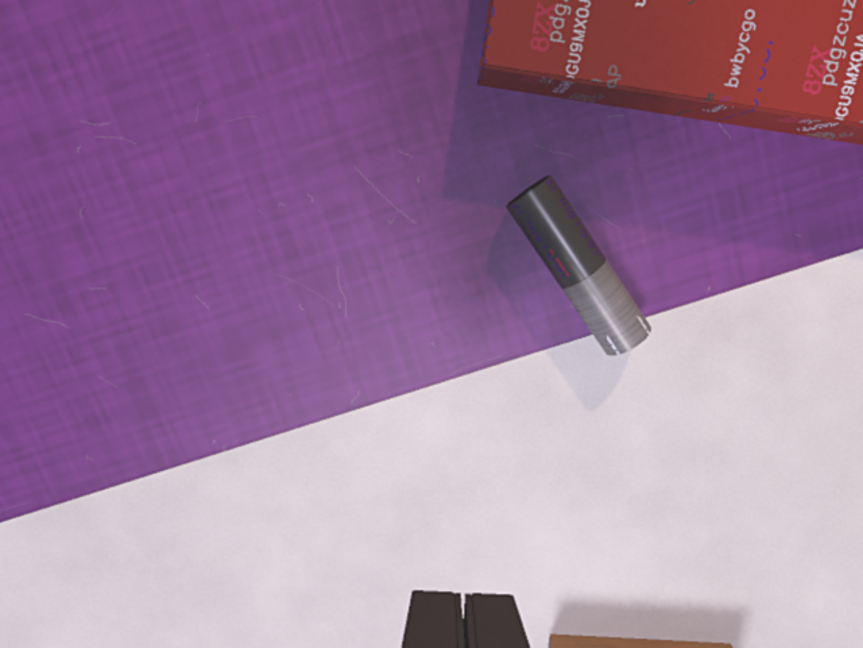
The lateral offset of the point at (275, 208) from the gripper fingertips is 6.3 centimetres to the left.
The approach depth from the fingertips to the battery is about 7.6 centimetres.
Lining the jaws up with the point at (80, 39) requires a translation of 12.7 centimetres to the left and 15.1 centimetres up.
The three-part move needed to put the fingertips on the point at (379, 81) is 2.5 centimetres to the left, 13.8 centimetres up and 9.3 centimetres forward.
The side-to-side move that centers the gripper on the battery is 4.2 centimetres to the right.
